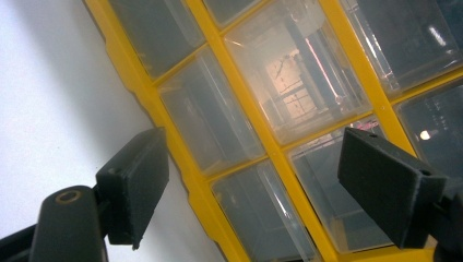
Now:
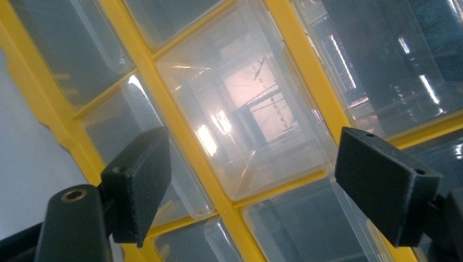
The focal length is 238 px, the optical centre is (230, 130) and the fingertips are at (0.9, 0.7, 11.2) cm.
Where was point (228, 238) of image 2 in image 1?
[278, 177]
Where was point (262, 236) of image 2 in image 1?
[303, 176]
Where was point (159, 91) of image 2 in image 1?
[226, 61]
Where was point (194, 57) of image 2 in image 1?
[245, 38]
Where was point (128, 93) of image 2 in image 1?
[201, 62]
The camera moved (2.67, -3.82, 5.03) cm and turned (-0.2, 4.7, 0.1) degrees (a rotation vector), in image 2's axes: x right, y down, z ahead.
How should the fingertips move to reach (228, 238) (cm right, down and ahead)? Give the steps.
Match in image 1: (278, 177)
Lens distortion: small
Corrected for the turn = (278, 177) rotated by (0.2, -4.7, -0.1) degrees = (258, 175)
Shift in y = 175 - 238 = -63 px
Pixels from centre = 175 - 130 = 45 px
Depth = (focal length * move down - pixels from centre * move ahead) / shift = (238 * (-3.82) - 45 * 5.03) / (-63) = (-909.16 - 226.35) / (-63) = -1135.51 / (-63) = 18.0 cm
Right of the camera = (x - centre x) * depth / focal length = (228 - 230) * 18.0 / 238 = -0.2 cm
Down from the camera = (y - centre y) * depth / focal length = (238 - 130) * 18.0 / 238 = 8.2 cm
From the fingertips = (right, down, depth) - fingertips = (-0.2, 8.2, 18.0) - (0.9, 0.7, 11.2) = (-1.1, 7.5, 6.8) cm
Would the fingertips close on that exact spot? no
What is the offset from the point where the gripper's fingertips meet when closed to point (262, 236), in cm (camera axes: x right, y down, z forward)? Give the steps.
Match in image 1: (303, 176)
Lens distortion: small
Corrected for the turn = (303, 176) rotated by (0.2, -4.7, -0.1) degrees = (282, 174)
Shift in y = 174 - 236 = -62 px
Pixels from centre = 174 - 130 = 44 px
Depth = (focal length * move down - pixels from centre * move ahead) / shift = (238 * (-3.82) - 44 * 5.03) / (-62) = (-909.16 - 221.32) / (-62) = -1130.48 / (-62) = 18.2 cm
Right of the camera = (x - centre x) * depth / focal length = (262 - 230) * 18.2 / 238 = 2.4 cm
Down from the camera = (y - centre y) * depth / focal length = (236 - 130) * 18.2 / 238 = 8.1 cm
From the fingertips = (right, down, depth) - fingertips = (2.4, 8.1, 18.2) - (0.9, 0.7, 11.2) = (1.5, 7.4, 7.0) cm
Would the fingertips close on that exact spot? no
